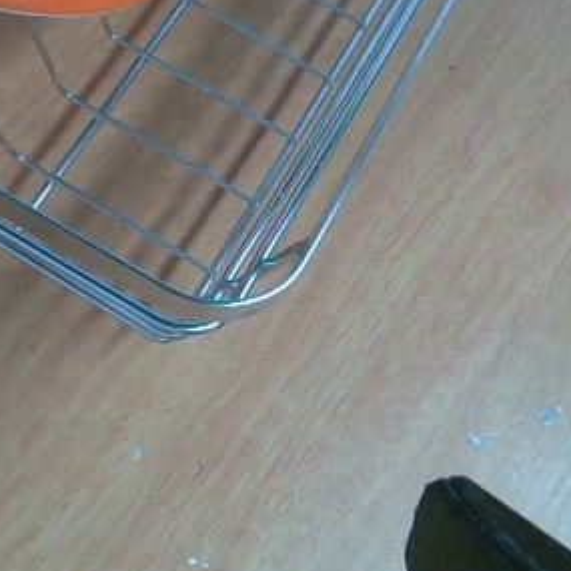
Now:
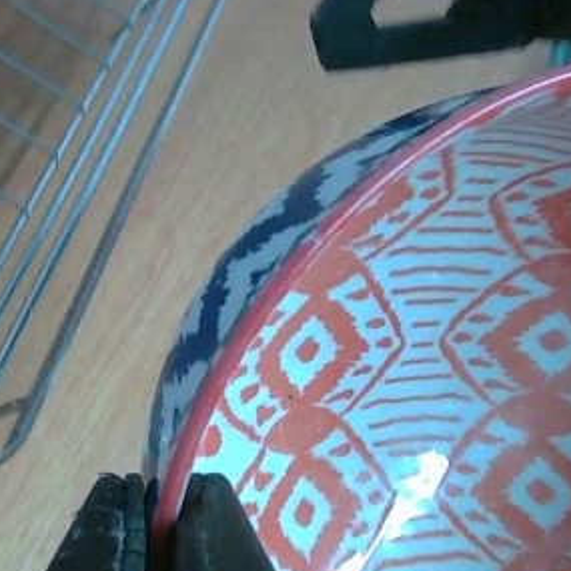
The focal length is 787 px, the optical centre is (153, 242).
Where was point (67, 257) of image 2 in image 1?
[373, 131]
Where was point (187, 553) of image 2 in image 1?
on the gripper
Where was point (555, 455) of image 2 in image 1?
out of view
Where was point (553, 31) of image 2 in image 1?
out of view
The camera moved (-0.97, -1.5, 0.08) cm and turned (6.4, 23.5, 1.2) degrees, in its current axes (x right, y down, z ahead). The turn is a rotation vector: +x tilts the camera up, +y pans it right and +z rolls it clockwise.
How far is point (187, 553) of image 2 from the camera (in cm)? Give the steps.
In image 1: it moves with the camera, so can't triangulate
Estimated depth ≈ 7.6 cm
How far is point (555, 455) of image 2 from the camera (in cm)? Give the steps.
In image 1: out of view, so can't triangulate
Estimated depth ≈ 14.6 cm
